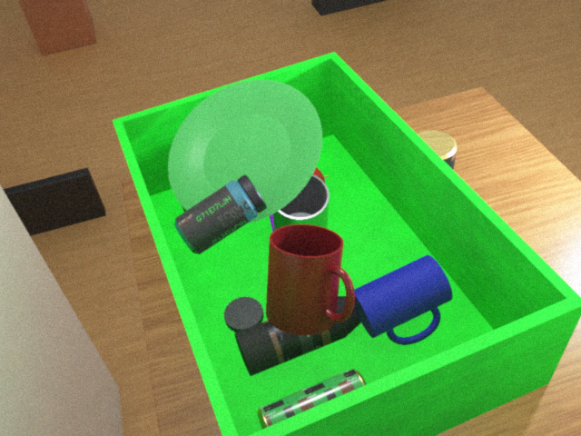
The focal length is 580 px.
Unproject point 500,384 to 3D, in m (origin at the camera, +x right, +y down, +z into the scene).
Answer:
(0.242, 0.192, 0.680)

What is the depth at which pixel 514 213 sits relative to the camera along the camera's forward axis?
37.43 inches

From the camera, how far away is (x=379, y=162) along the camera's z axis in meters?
0.965

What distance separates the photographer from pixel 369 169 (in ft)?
3.346

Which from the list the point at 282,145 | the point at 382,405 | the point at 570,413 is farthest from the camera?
the point at 282,145

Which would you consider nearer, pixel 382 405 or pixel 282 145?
pixel 382 405

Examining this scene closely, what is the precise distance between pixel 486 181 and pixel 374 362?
41.1cm

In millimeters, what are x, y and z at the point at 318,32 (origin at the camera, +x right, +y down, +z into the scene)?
(134, -903, 2827)

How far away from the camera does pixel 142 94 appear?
8.441 ft

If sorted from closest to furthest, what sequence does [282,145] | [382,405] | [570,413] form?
1. [382,405]
2. [570,413]
3. [282,145]

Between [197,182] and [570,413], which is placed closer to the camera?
[570,413]

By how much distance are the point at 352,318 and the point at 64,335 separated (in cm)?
68.3

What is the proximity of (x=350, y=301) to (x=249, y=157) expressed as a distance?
1.030 feet

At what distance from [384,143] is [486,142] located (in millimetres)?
263

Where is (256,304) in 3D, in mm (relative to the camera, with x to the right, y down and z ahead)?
(-50, 127, 845)

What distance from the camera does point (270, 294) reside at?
716 mm

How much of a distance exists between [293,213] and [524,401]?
0.432m

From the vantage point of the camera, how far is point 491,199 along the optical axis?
977mm

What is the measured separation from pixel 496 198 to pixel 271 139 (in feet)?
1.283

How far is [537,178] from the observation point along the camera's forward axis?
100.4 centimetres

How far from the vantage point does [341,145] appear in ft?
3.619

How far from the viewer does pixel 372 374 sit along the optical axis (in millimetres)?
766
